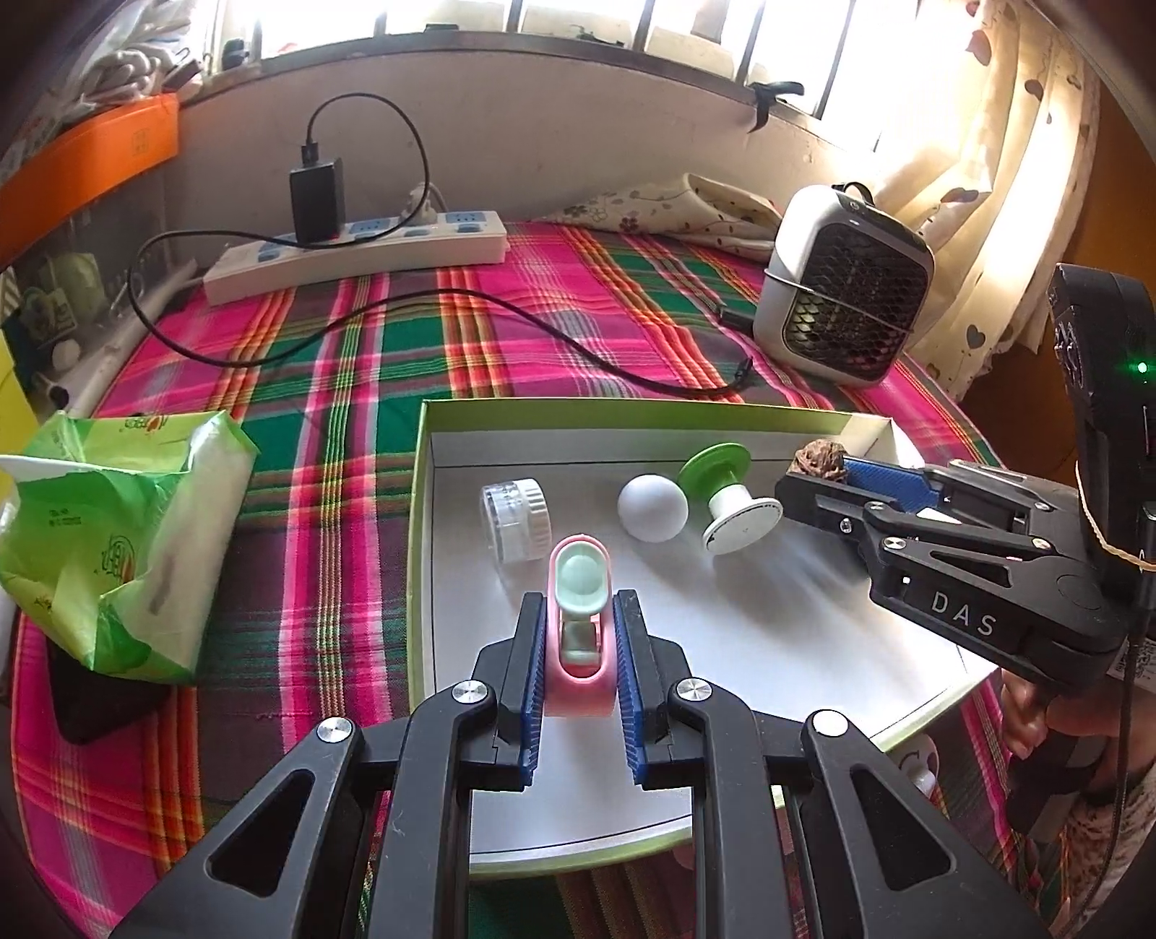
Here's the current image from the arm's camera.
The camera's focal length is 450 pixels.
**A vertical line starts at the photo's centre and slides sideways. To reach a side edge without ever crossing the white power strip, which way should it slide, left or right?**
right

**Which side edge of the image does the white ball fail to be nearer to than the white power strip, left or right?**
left

